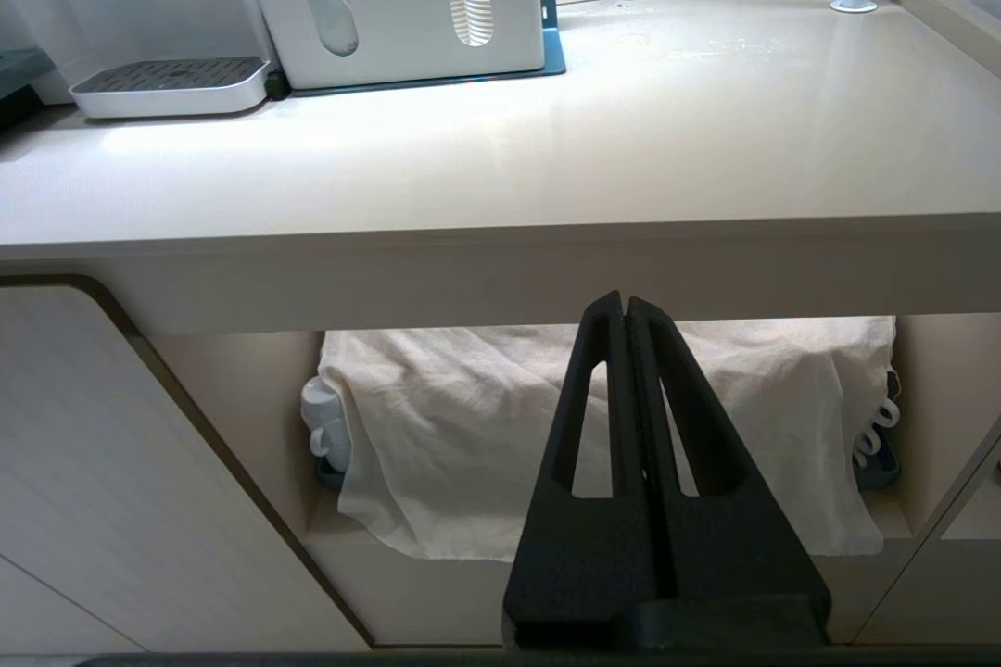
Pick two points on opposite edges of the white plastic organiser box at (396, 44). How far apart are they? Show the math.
Physical span ≈ 27.6 cm
Opposite edges: (275, 44), (543, 44)
Span in pixels = 543 − 275 = 268 px
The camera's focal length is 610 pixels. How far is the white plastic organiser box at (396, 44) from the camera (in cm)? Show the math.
Depth = focal length × physical span ÷ span in pixels = 610 × 27.6 ÷ 268 = 62.8 cm
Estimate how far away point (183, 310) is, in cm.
51.2
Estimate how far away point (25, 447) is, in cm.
66.0
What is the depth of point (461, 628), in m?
1.006
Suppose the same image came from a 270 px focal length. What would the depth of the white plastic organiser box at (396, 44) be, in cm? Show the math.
Depth = focal length × physical span ÷ span in pixels = 270 × 27.6 ÷ 268 = 27.8 cm
